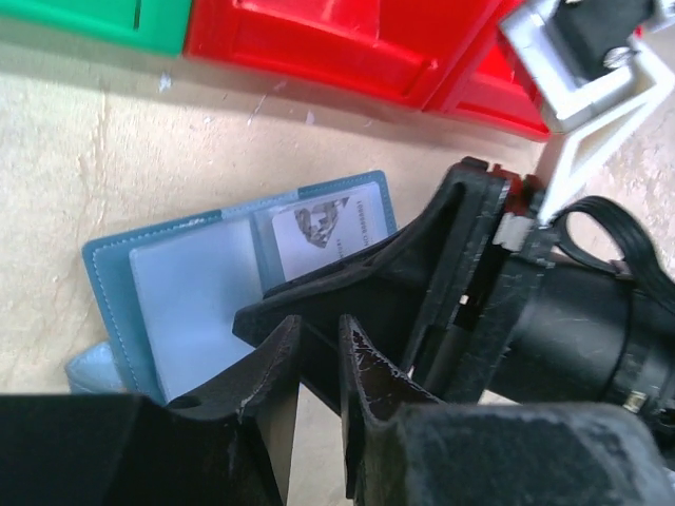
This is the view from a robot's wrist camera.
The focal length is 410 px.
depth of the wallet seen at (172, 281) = 176 millimeters.
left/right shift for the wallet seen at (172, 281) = 65 millimeters left.
